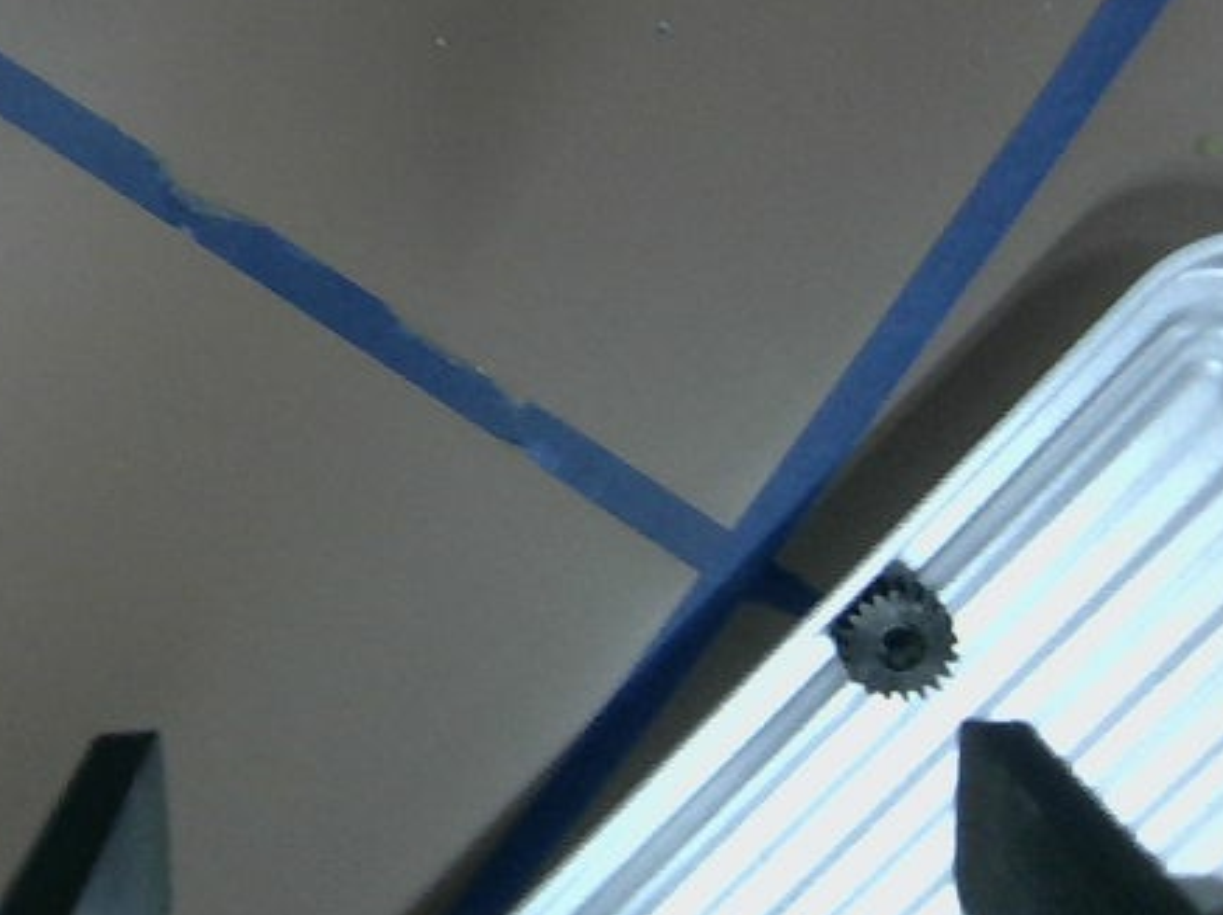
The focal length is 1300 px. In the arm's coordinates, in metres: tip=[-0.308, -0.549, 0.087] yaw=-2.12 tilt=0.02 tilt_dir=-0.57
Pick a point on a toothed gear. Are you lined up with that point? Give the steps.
Toothed gear: pixel (894, 636)
Going straight down, the gripper lands at: (519, 546)
Gap right in the picture ≈ 0.069 m
Gap up in the picture ≈ -0.015 m
Picture right, in the arm's axes = (cos(yaw), sin(yaw)) = (cos(-2.12), sin(-2.12)) = (-0.522, -0.853)
Picture up, in the arm's axes = (-sin(yaw), cos(yaw)) = (0.853, -0.522)
Move = gap right × picture right + gap up × picture up = 0.069 × (-0.522, -0.853) + (-0.015) × (0.853, -0.522) = (-0.049, -0.051) m
New position = tip + move = (-0.308, -0.549) + (-0.049, -0.051) = (-0.357, -0.600) m
Length of the move = √((-0.049)² + (-0.051)²) = 0.071 m
Lined up (within 0.02 m)? 0.071 ≥ 0.02, so no
